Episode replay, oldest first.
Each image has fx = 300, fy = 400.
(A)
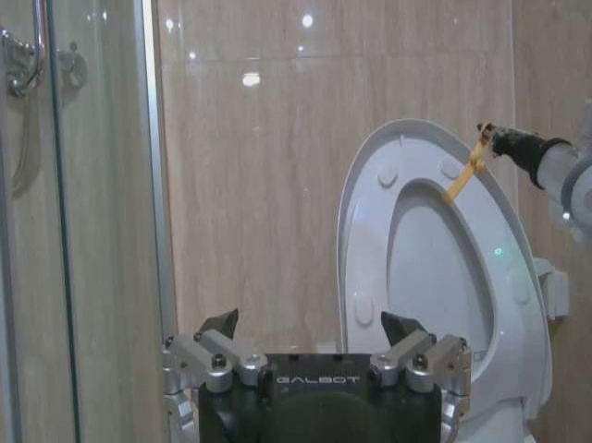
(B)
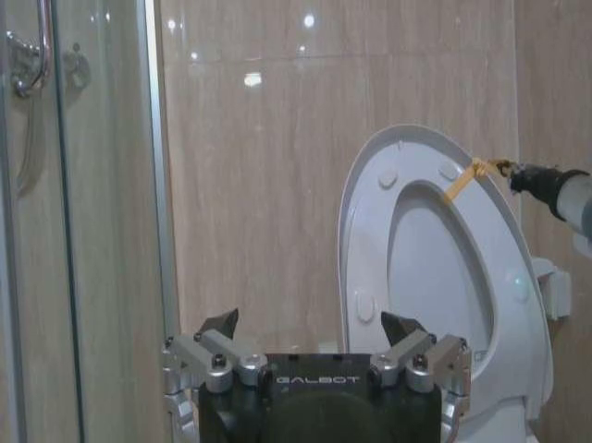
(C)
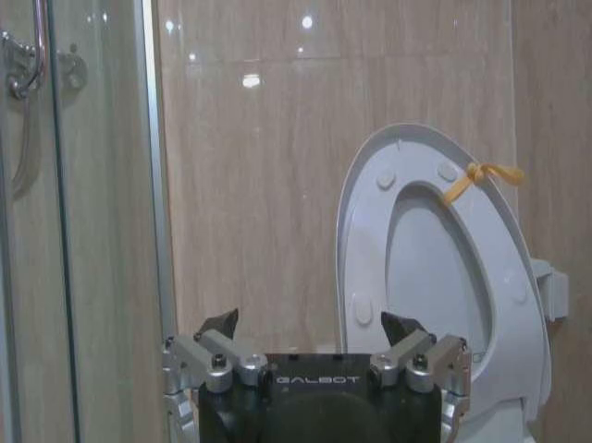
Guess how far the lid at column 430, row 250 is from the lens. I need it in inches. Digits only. 24.9
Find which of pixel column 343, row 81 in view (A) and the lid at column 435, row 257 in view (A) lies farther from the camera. pixel column 343, row 81 in view (A)
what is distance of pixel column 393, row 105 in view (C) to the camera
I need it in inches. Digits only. 35.8
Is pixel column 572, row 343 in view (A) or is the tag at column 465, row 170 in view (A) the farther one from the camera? pixel column 572, row 343 in view (A)
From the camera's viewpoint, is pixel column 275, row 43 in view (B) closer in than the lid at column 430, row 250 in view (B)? No
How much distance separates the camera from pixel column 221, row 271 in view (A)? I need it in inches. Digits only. 34.0
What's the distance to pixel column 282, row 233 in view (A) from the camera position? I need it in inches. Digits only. 34.6
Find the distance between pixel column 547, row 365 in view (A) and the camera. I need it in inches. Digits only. 21.5
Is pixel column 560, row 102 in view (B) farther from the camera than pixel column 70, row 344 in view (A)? Yes
